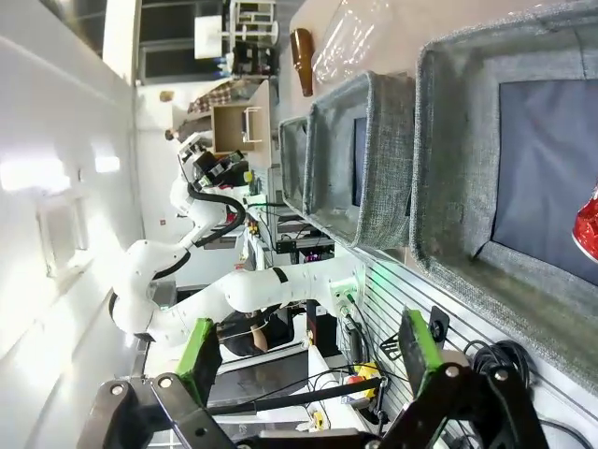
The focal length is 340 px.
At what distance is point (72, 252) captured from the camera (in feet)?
9.00

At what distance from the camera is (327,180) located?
0.66m

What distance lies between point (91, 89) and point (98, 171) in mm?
1017

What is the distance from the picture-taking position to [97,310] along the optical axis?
3131 mm

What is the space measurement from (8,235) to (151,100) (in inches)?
162.97

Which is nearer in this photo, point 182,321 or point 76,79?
point 182,321

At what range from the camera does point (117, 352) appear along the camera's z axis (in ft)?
11.34

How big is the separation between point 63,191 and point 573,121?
135.60 inches

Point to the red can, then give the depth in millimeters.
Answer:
(587, 224), 174 millimeters

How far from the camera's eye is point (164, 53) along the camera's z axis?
496.7cm

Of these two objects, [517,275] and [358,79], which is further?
[358,79]

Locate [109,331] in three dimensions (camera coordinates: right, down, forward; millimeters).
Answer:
(-2190, 1137, 3367)

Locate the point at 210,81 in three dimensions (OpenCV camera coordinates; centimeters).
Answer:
(-153.0, -257.4, 527.6)

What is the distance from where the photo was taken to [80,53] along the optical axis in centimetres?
278.8

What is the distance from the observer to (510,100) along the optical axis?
0.26m

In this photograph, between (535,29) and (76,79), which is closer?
(535,29)

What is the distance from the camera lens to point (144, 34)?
4.76 meters

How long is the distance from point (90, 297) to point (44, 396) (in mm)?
1375
